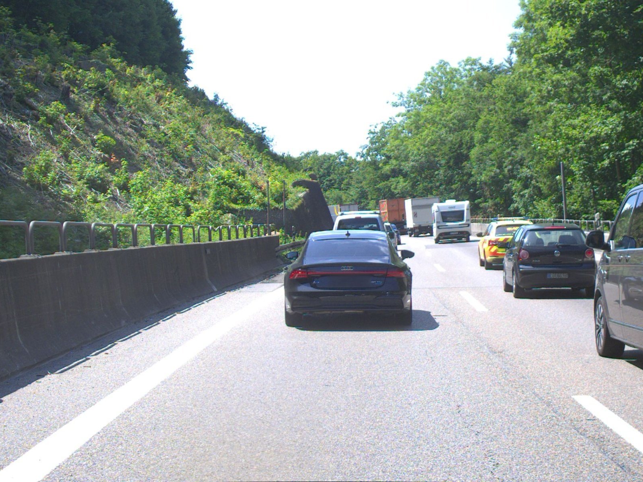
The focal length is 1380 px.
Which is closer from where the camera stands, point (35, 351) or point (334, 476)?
point (334, 476)

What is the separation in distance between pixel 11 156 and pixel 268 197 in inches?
647

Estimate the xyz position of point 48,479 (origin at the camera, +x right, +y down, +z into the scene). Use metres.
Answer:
(-1.63, 1.42, 8.26)

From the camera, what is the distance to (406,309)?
1909cm

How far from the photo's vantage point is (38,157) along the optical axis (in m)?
56.0

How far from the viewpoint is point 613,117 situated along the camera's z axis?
6226cm

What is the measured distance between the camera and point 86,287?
17.8 meters

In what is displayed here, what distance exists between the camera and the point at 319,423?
10611mm

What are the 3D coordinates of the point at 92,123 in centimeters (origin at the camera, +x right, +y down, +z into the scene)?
(-1064, -545, 6400)

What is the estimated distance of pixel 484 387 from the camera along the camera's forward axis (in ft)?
42.3

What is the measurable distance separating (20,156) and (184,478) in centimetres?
4783

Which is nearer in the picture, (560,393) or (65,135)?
(560,393)

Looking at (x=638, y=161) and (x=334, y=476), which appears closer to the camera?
(x=334, y=476)

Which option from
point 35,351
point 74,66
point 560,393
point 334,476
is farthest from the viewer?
point 74,66

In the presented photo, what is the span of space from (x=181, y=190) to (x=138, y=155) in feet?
17.6

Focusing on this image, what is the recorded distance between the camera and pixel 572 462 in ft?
28.9

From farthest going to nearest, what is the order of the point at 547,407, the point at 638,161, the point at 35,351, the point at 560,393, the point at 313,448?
the point at 638,161 → the point at 35,351 → the point at 560,393 → the point at 547,407 → the point at 313,448

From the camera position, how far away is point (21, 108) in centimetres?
6066

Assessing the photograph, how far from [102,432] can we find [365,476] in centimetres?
252

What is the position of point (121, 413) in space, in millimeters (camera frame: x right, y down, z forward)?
(-1615, 1386, 11126)

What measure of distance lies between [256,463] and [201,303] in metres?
18.6

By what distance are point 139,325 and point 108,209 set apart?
3161cm

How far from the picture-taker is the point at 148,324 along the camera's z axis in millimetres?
20938
